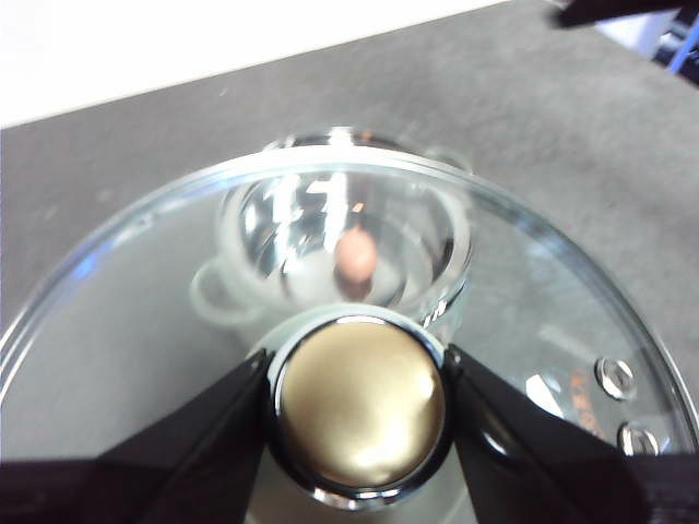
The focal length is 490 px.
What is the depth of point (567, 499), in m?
0.068
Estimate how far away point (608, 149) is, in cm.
75.6
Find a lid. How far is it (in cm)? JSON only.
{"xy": [161, 302], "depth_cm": 53.0}
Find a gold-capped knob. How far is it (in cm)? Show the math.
Location: (363, 393)
Edges: (362, 319), (362, 487)
Span in pixels = 487 - 319 = 168 px
Real span ≈ 3.6 cm
Depth = focal length · real span / span in pixels = 490 · 3.6 / 168 = 10.5 cm
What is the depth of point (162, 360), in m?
0.488
